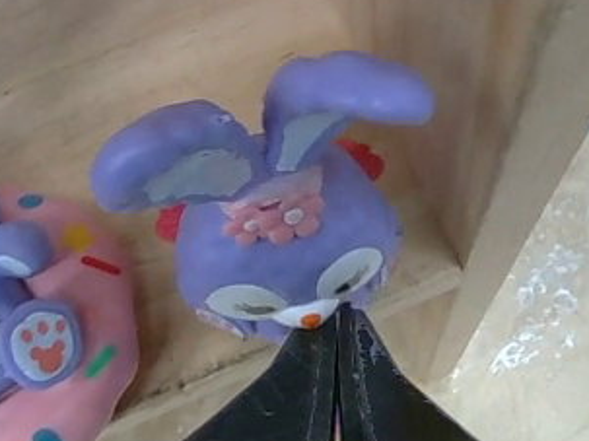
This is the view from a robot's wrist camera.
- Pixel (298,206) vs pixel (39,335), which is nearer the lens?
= pixel (298,206)
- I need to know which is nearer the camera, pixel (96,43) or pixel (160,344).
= pixel (160,344)
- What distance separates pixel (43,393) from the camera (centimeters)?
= 14.1
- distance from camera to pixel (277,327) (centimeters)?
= 12.8
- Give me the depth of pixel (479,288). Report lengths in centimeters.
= 18.0
